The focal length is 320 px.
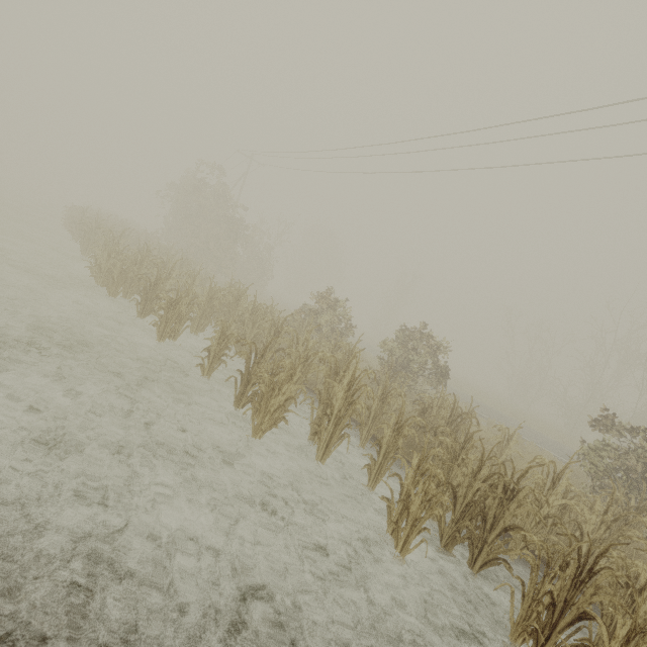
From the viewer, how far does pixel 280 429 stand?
20.1ft

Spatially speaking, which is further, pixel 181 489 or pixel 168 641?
pixel 181 489

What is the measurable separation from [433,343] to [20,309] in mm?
11123

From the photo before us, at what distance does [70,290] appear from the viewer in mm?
9062

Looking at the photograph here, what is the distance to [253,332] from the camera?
900cm

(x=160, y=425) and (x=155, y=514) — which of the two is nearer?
(x=155, y=514)

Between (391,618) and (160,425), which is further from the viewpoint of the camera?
(160,425)

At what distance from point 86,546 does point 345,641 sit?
7.51 feet

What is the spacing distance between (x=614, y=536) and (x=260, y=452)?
5253mm

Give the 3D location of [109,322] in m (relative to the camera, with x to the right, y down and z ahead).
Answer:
(-5.21, -0.01, 7.88)

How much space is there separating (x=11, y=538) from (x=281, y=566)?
222 centimetres

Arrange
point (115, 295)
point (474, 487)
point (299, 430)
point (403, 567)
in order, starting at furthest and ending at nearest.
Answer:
point (115, 295) → point (299, 430) → point (474, 487) → point (403, 567)

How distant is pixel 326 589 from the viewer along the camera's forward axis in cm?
317

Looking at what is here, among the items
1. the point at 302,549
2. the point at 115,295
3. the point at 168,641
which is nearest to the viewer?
the point at 168,641

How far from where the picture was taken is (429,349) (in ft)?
39.0

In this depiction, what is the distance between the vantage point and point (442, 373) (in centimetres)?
1148

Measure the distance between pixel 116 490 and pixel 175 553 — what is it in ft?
3.02

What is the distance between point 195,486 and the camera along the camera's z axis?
12.3 ft

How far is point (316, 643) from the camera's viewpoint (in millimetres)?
2641

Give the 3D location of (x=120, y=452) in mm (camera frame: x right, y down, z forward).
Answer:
(-2372, 1508, 3785)
